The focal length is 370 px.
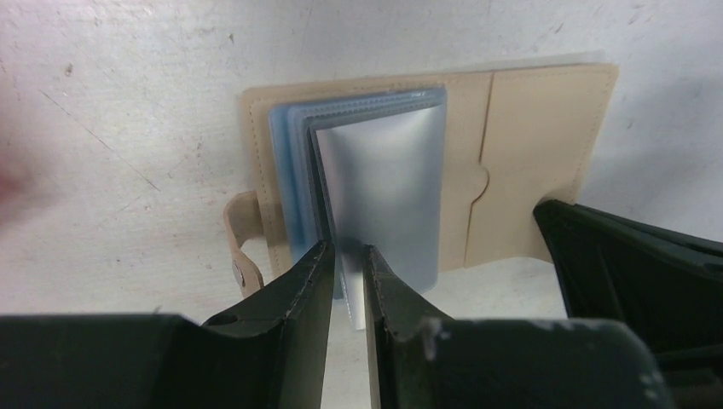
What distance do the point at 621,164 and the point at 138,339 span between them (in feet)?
0.775

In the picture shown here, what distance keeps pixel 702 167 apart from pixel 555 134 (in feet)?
0.372

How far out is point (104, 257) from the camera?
15.7cm

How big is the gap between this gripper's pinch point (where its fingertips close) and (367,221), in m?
0.022

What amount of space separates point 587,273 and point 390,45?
0.136 metres

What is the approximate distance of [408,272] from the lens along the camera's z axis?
191 mm

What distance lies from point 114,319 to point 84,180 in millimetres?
138

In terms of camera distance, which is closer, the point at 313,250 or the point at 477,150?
the point at 313,250

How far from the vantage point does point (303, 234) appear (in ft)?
0.538

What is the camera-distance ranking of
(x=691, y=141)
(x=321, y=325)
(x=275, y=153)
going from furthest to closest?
(x=691, y=141) → (x=275, y=153) → (x=321, y=325)

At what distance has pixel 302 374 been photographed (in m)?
0.083

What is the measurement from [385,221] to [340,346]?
92 mm

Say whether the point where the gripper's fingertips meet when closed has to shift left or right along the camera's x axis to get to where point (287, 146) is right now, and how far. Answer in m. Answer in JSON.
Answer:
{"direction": "left", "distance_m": 0.023}

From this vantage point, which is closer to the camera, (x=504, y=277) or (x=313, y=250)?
(x=313, y=250)

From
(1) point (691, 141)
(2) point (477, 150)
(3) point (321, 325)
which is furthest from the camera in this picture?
(1) point (691, 141)

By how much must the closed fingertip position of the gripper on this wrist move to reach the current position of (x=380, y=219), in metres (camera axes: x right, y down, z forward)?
(0.015, -0.012, 0.019)

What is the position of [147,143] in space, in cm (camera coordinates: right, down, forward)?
(-8.1, -2.5, 14.0)

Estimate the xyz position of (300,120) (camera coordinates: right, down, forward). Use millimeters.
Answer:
(-22, -34, 140)

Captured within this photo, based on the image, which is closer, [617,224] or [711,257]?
[711,257]

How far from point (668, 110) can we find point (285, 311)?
0.220 metres

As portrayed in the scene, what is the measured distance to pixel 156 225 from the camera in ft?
0.511

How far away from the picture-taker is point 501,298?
0.230 metres

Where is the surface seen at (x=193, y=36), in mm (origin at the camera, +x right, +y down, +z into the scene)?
(-58, -60, 126)

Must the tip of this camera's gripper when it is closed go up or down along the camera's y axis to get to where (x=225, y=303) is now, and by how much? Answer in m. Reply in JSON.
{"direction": "down", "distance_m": 0.030}

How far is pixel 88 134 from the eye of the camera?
0.133 metres

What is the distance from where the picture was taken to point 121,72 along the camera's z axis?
12.7cm

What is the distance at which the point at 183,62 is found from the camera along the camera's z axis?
0.425ft
